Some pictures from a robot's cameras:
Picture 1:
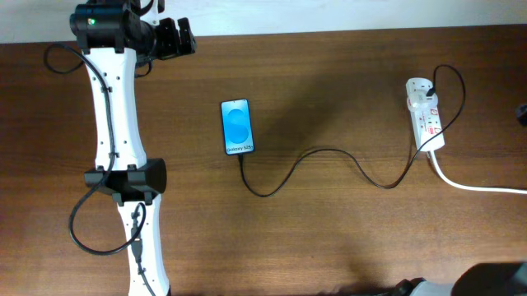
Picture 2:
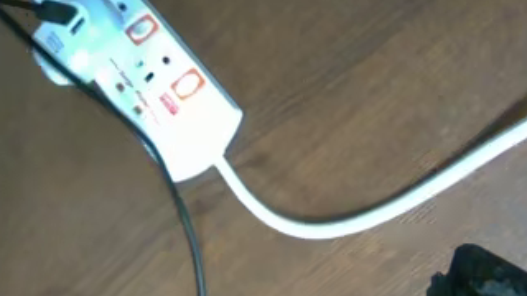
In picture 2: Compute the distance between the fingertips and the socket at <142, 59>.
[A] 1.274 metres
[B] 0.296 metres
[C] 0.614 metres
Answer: B
